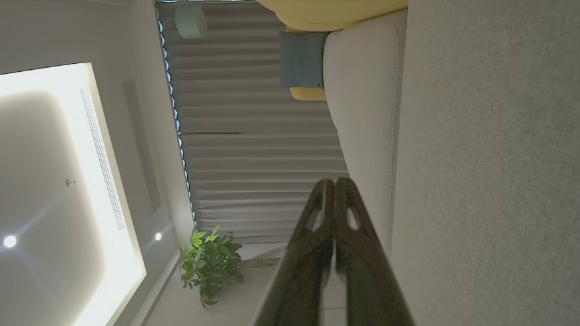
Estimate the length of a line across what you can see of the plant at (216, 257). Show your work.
Real size ≈ 74.0 cm
Endpoints: (184, 286), (234, 242)
Size in pixels = √((234 - 184)² + (286 - 242)²) = 67 px
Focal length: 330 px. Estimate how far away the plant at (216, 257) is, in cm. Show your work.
Depth = focal length · real size / size in pixels = 330 · 74.0 / 67 = 364.5 cm
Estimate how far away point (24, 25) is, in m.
2.145
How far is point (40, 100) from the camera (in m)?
2.437
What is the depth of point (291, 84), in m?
2.918
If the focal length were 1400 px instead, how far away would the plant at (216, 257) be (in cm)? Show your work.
Depth = focal length · real size / size in pixels = 1400 · 74.0 / 67 = 1546.3 cm
